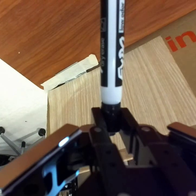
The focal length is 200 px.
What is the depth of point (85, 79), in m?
0.344
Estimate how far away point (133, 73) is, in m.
0.295
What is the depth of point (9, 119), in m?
1.620
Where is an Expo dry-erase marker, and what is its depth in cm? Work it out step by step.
Location: (112, 54)
Endpoints: (100, 66), (122, 66)
Apparent span = 122 - 100 = 22 px
Physical span ≈ 1.7 cm
Distance = focal length · physical span / apparent span = 200 · 1.7 / 22 = 15.5 cm
